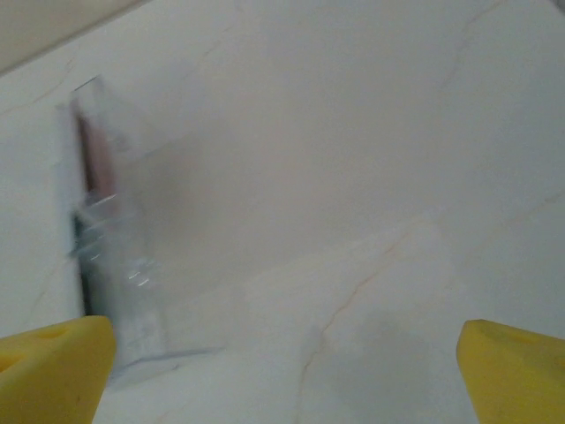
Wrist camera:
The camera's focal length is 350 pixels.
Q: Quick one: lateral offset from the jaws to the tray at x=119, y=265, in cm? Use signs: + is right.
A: -13.8
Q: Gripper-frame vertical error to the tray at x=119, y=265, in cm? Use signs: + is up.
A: -9.8
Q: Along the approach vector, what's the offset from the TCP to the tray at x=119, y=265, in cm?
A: 16.9
